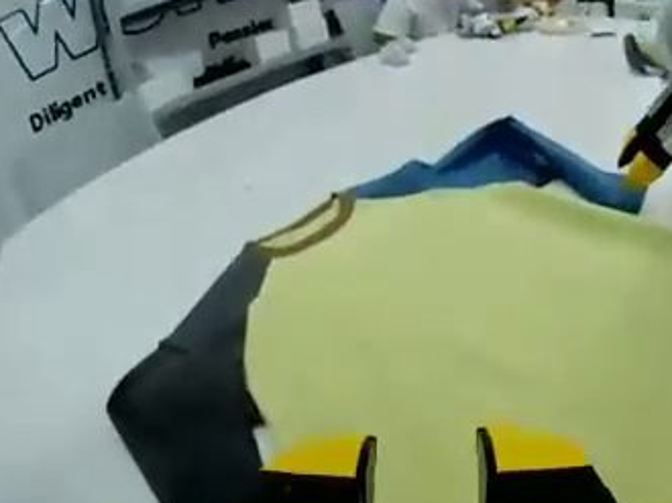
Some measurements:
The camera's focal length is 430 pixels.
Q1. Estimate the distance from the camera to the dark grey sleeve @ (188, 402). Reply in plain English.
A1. Approximately 28.7 cm.

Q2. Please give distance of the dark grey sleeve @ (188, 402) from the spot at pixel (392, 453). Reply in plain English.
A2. Roughly 15.2 cm.

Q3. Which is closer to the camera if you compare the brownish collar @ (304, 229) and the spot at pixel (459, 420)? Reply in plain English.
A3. It looks like the spot at pixel (459, 420) is nearer.

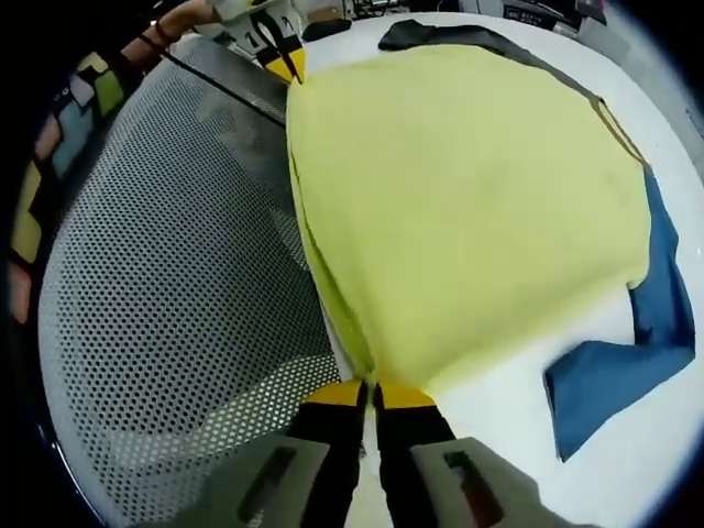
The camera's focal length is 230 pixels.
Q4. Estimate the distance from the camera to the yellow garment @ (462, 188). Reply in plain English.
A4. Approximately 12.6 cm.

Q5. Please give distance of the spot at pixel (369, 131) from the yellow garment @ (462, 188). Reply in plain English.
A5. Roughly 8.3 cm.

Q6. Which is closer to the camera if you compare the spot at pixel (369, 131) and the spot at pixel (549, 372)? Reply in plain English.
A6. It looks like the spot at pixel (549, 372) is nearer.

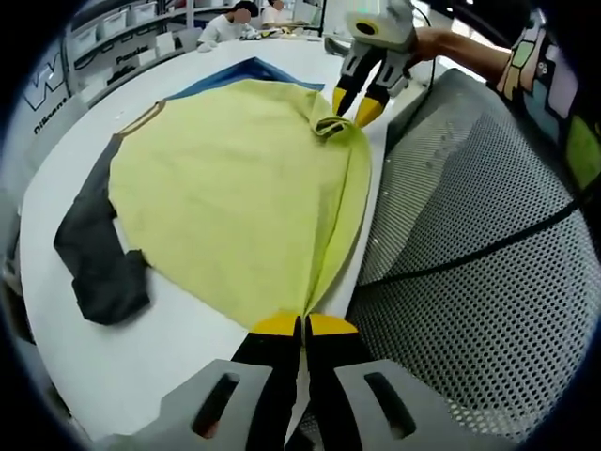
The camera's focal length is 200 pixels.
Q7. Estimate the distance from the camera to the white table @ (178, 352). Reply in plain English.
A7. Approximately 9.8 cm.

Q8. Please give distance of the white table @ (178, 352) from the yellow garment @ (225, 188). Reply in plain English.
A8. Roughly 14.5 cm.

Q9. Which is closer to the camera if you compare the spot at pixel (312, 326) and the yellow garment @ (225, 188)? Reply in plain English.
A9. It looks like the spot at pixel (312, 326) is nearer.

